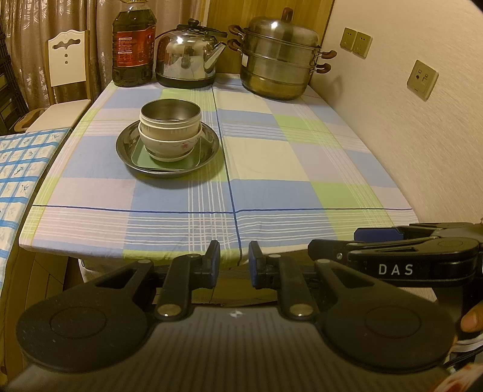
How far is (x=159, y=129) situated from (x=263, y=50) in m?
0.489

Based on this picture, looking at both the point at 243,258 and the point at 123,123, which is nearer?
the point at 243,258

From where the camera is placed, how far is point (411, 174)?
464mm

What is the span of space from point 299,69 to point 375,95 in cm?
26.5

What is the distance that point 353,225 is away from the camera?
0.390 m

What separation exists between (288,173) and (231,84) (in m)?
0.486

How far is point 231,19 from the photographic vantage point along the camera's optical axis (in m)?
0.686

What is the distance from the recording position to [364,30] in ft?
1.762

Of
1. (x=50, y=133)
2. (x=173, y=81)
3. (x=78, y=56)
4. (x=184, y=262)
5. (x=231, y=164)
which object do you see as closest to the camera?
(x=184, y=262)

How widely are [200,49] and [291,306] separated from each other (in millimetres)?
765

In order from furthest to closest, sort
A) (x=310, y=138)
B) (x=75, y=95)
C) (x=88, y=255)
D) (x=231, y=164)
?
(x=75, y=95)
(x=310, y=138)
(x=231, y=164)
(x=88, y=255)

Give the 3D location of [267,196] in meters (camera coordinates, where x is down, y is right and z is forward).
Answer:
(0.009, 0.058, 0.411)

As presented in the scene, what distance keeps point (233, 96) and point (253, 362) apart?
29.39 inches

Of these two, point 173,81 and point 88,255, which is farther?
point 173,81

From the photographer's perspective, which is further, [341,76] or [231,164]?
[341,76]

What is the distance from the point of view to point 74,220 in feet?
0.992

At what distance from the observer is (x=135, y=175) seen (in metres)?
0.395

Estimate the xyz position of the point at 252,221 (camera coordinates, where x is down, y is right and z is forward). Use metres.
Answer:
(0.049, 0.026, 0.367)

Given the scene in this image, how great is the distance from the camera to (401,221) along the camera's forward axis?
16.39 inches

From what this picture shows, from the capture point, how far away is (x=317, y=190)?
44.4cm

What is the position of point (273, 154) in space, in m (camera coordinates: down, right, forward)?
(-0.083, 0.086, 0.505)

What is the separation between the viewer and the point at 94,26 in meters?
1.072

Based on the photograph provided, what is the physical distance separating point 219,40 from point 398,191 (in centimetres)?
78.3
